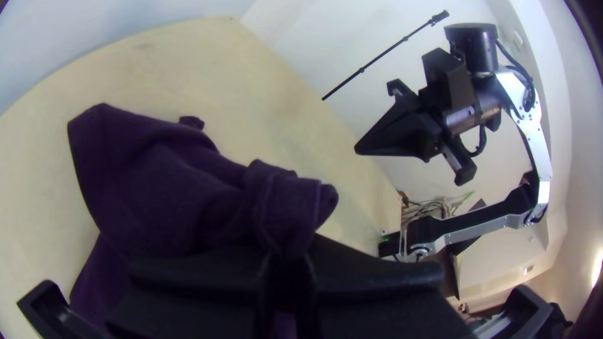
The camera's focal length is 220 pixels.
From where this photo was taken, how far away is point (434, 41) (centimetres)?
119.9 centimeters
How far away does point (436, 284) sit from the point where this was shot (centimetres)?
3.9 centimeters
Q: distance between point (366, 78) and point (436, 284) (centimetres)?
179.6 centimeters
More than 40 centimeters between the camera and point (256, 156)?
no
Measure how far point (347, 40) and point (356, 199) are from each other. Report lengths in centimetres.
144.3 centimeters
